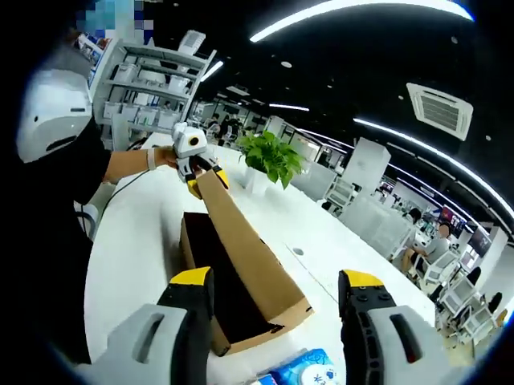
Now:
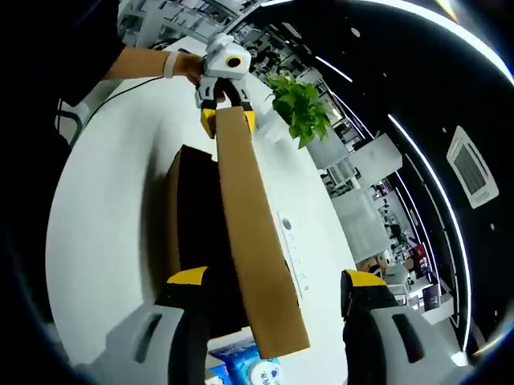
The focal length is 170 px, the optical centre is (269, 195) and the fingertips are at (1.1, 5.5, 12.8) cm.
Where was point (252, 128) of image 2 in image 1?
[229, 184]
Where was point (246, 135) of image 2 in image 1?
[221, 187]
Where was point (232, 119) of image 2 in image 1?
[209, 181]
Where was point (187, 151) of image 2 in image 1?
[189, 216]
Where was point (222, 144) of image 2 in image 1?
[207, 201]
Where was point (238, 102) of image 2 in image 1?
[210, 168]
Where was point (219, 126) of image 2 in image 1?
[201, 188]
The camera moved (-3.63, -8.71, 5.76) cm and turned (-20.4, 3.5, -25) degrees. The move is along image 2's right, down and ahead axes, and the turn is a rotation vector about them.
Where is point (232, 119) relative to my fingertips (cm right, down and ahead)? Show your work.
Same point in image 1: (209, 181)
Lens distortion: too large to triangulate
Depth by eye ≈ 21.2 cm
Right of the camera ≈ -5.1 cm
Down from the camera ≈ -10.5 cm
Offset = (right, down, depth) - fingertips = (-5.1, -10.5, 21.2) - (1.1, 5.5, 12.8) = (-6.2, -16.0, 8.4) cm
Between the fingers? no
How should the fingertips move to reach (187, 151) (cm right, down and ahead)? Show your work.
Same point in image 1: (189, 216)
Lens distortion: too large to triangulate
Depth by eye ≈ 26.6 cm
Right of the camera ≈ -14.5 cm
Down from the camera ≈ -7.9 cm
Offset = (right, down, depth) - fingertips = (-14.5, -7.9, 26.6) - (1.1, 5.5, 12.8) = (-15.6, -13.4, 13.8) cm
Between the fingers? no
